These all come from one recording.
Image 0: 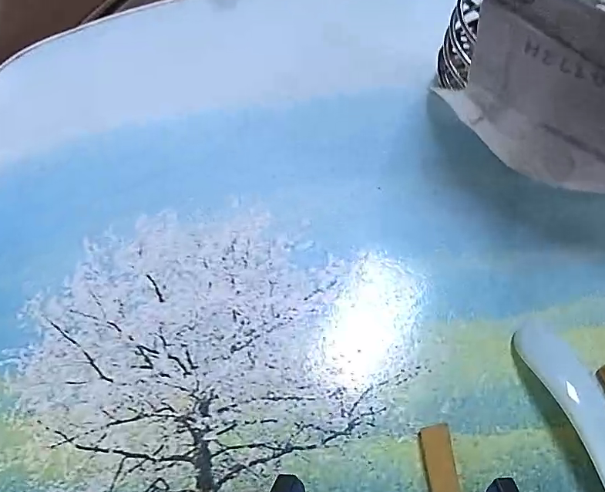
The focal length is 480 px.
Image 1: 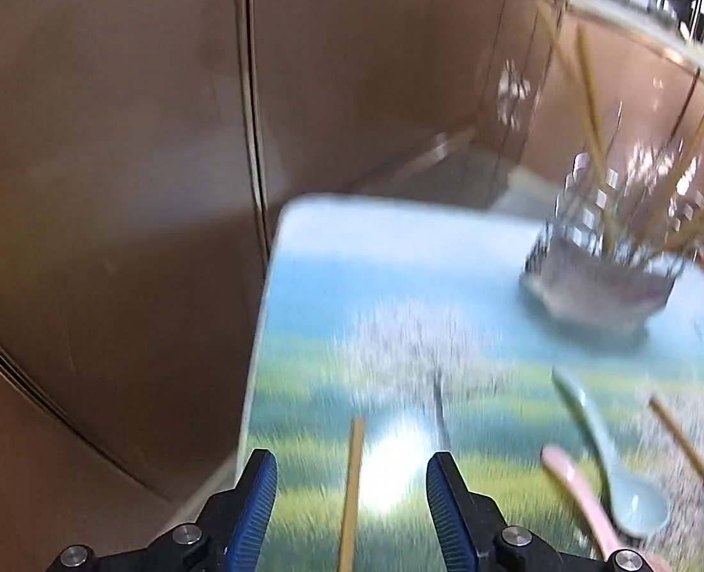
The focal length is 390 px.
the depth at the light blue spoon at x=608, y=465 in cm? 22.3 centimeters
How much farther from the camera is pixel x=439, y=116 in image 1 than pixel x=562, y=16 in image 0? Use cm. 49.3 centimeters
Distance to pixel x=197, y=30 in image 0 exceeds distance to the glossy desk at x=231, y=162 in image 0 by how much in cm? 4.2 centimeters
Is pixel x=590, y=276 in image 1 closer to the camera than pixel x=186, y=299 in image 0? No
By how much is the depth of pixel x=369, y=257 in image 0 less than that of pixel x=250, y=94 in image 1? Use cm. 11.7 centimeters
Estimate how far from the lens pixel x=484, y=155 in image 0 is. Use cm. 18.9 centimeters
